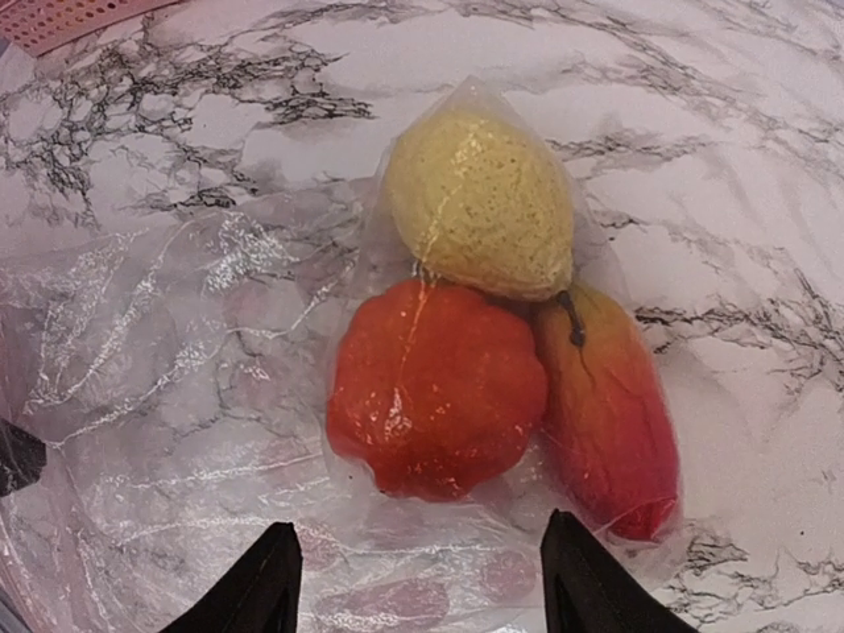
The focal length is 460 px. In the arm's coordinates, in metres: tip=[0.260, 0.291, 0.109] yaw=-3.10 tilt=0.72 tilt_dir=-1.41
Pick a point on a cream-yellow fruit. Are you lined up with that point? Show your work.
Cream-yellow fruit: pixel (476, 190)
Spot straight below the gripper: (435, 503)
Error right in the image: about 0.017 m
Error up in the image: about 0.101 m
Image right, in the arm's axes = (cos(yaw), sin(yaw)) = (cos(-3.10), sin(-3.10)) = (-0.999, -0.042)
Image up, in the arm's axes = (-sin(yaw), cos(yaw)) = (0.042, -0.999)
Move = error right * image right + error up * image up = 0.017 * (-0.999, -0.042) + 0.101 * (0.042, -0.999) = (-0.013, -0.102) m
Goal = tip + move = (0.260, 0.291) + (-0.013, -0.102) = (0.247, 0.189) m
Length of the move = sqrt((-0.013)^2 + (-0.102)^2) = 0.103 m
Lined up (within 0.02 m)? 0.103 >= 0.02, so no
